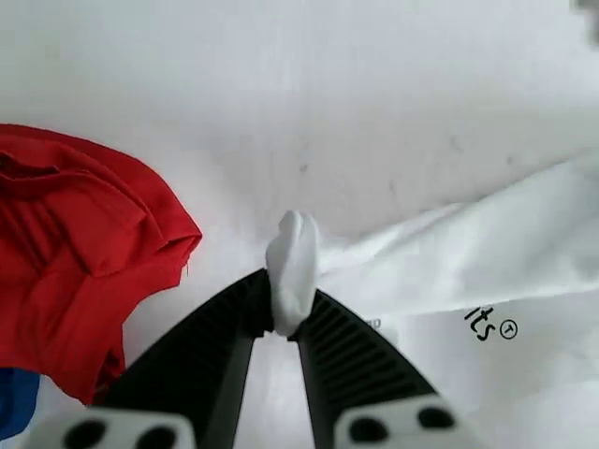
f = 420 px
Checking: how far is the crumpled red shirt at (76,243) from my camera right now? Answer in a sentence.
=> Relative to the camera, the crumpled red shirt at (76,243) sits at a depth of 26.0 centimetres.
How far off is the spot at pixel (390,261) from whoever took this picture? Answer in a sentence.
=> Measured from the camera, the spot at pixel (390,261) is 25.6 centimetres away.
Looking at this photo, what's the depth of the spot at pixel (83,211)? Answer in a sentence.
=> The camera is separated from the spot at pixel (83,211) by 26.6 centimetres.
